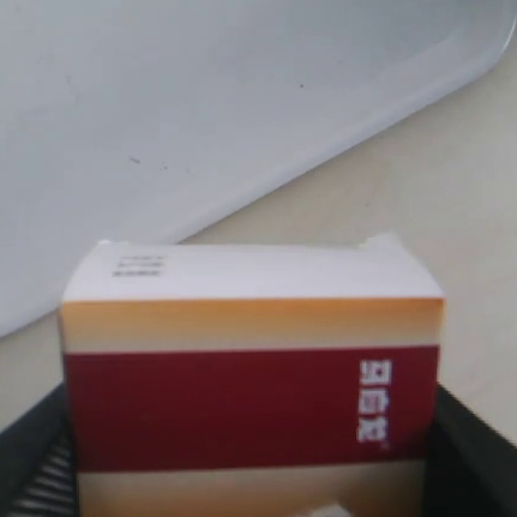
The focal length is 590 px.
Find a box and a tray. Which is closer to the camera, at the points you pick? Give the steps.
Box: at (251, 384), depth ≈ 8.9 cm
Tray: at (52, 120), depth ≈ 22.2 cm
Compare the depths: 8.9 < 22.2
Answer: box
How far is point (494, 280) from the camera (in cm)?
24.4
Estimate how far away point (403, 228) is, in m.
0.24
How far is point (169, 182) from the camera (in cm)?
22.7
